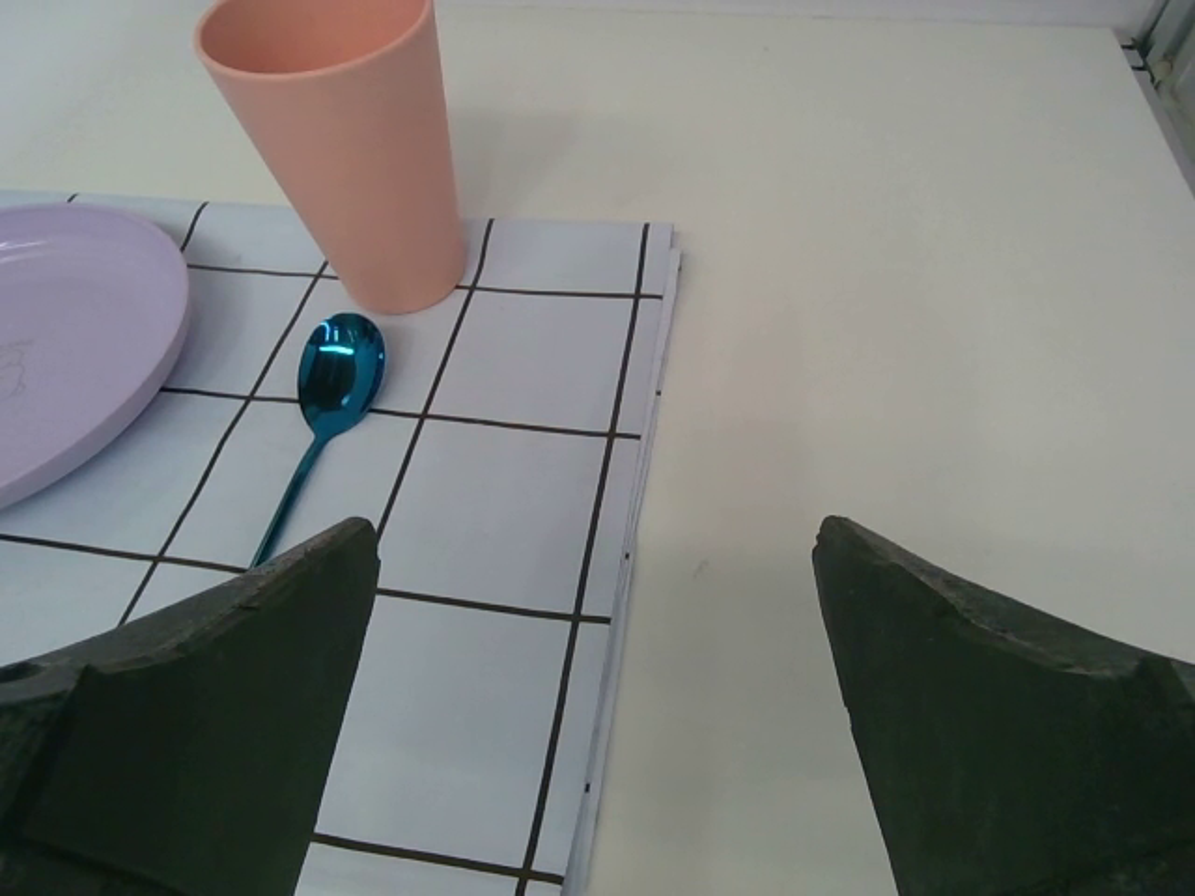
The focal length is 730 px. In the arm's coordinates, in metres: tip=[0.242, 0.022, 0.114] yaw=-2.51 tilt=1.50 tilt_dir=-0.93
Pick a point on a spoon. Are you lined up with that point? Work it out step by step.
Spoon: pixel (342, 364)
Spot straight below the gripper: (620, 695)
Gap right in the picture ≈ -0.114 m
Gap up in the picture ≈ 0.134 m
Picture right, in the arm's axes = (cos(yaw), sin(yaw)) = (cos(-2.51), sin(-2.51)) = (-0.807, -0.590)
Picture up, in the arm's axes = (-sin(yaw), cos(yaw)) = (0.590, -0.807)
Move = gap right × picture right + gap up × picture up = -0.114 × (-0.807, -0.590) + 0.134 × (0.590, -0.807) = (0.171, -0.041) m
New position = tip + move = (0.242, 0.022) + (0.171, -0.041) = (0.413, -0.019) m
Length of the move = √(0.171² + (-0.041)²) = 0.176 m
Lined up (within 0.02 m)? 0.176 ≥ 0.02, so no
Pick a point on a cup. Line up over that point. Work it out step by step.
Cup: pixel (329, 83)
Spot straight below the gripper: (620, 695)
Gap right in the picture ≈ -0.091 m
Gap up in the picture ≈ 0.173 m
Picture right, in the arm's axes = (cos(yaw), sin(yaw)) = (cos(-2.51), sin(-2.51)) = (-0.807, -0.590)
Picture up, in the arm's axes = (-sin(yaw), cos(yaw)) = (0.590, -0.807)
Move = gap right × picture right + gap up × picture up = -0.091 × (-0.807, -0.590) + 0.173 × (0.590, -0.807) = (0.176, -0.086) m
New position = tip + move = (0.242, 0.022) + (0.176, -0.086) = (0.418, -0.064) m
Length of the move = √(0.176² + (-0.086)²) = 0.196 m
Already lined up (within 0.02 m)? 0.196 ≥ 0.02, so no
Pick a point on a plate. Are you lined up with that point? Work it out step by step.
Plate: pixel (94, 280)
Spot straight below the gripper: (620, 695)
Gap right in the picture ≈ -0.266 m
Gap up in the picture ≈ 0.212 m
Picture right, in the arm's axes = (cos(yaw), sin(yaw)) = (cos(-2.51), sin(-2.51)) = (-0.807, -0.590)
Picture up, in the arm's axes = (-sin(yaw), cos(yaw)) = (0.590, -0.807)
Move = gap right × picture right + gap up × picture up = -0.266 × (-0.807, -0.590) + 0.212 × (0.590, -0.807) = (0.340, -0.014) m
New position = tip + move = (0.242, 0.022) + (0.340, -0.014) = (0.582, 0.008) m
Length of the move = √(0.340² + (-0.014)²) = 0.340 m
Lined up (within 0.02 m)? 0.340 ≥ 0.02, so no
